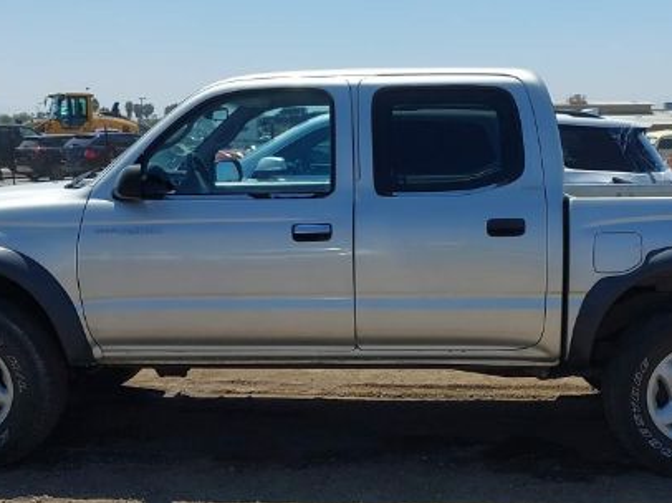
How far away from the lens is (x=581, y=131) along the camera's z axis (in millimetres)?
11097

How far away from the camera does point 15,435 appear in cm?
556

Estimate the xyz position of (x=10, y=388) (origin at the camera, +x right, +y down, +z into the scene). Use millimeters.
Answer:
(-1630, 691, 5590)

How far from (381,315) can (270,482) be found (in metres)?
0.99

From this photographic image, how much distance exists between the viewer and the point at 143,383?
7433mm

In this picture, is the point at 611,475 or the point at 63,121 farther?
the point at 63,121

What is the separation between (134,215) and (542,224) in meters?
2.00

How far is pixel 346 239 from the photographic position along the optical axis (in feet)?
17.5

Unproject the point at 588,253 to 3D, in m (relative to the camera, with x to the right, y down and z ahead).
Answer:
(1.22, 0.01, 5.20)

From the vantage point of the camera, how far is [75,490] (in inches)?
209

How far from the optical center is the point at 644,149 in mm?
11138

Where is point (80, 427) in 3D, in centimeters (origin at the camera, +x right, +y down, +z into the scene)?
(-148, 102, 640)

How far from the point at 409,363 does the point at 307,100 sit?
1.42 meters

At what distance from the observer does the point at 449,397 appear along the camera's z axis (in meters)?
6.88

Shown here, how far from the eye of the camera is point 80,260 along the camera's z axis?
5.52m

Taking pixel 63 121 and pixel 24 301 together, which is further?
pixel 63 121

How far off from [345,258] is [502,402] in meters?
1.94

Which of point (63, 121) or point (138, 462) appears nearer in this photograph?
point (138, 462)

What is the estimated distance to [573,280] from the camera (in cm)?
522

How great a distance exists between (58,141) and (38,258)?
26690 mm

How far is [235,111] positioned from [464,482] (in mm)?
2169
